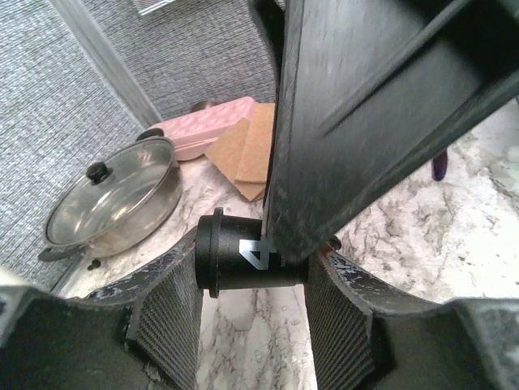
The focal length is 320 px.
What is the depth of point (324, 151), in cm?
8.5
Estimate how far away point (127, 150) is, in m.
0.647
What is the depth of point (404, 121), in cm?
8.0
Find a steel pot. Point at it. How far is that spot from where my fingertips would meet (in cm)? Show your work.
Where the fingertips would meet: at (245, 234), depth ≈ 15.0 cm
Steel pot: at (125, 195), depth ≈ 64.2 cm
Forward = object depth − fingertip depth = 64.2 − 15.0 = 49.2 cm
Right of the fingertips ≈ -26.5 cm
Down from the fingertips ≈ -2.0 cm
Distance = √(forward² + right² + down²) = √(49.2² + (-26.5)² + (-2.0)²) = 55.9 cm
